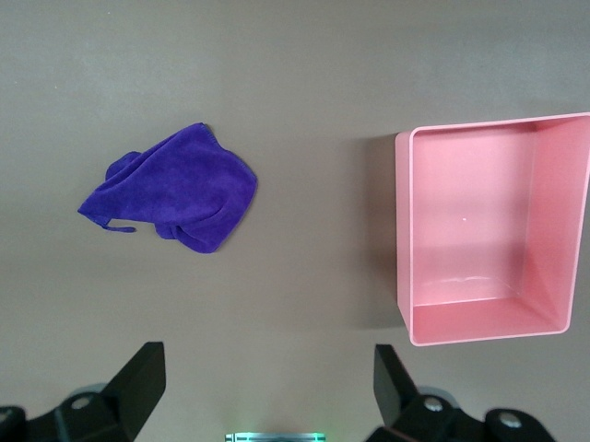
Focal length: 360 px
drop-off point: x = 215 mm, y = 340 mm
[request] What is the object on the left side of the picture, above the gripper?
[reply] It is a crumpled purple cloth.
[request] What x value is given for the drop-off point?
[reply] The x value for the drop-off point is 215 mm.
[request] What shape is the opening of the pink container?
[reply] Roughly rectangular, with rounded corners
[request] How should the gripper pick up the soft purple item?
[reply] Pinch a raised fold of the fabric between the fingers and lift it gently.
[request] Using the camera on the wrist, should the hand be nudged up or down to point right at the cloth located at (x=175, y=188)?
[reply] up
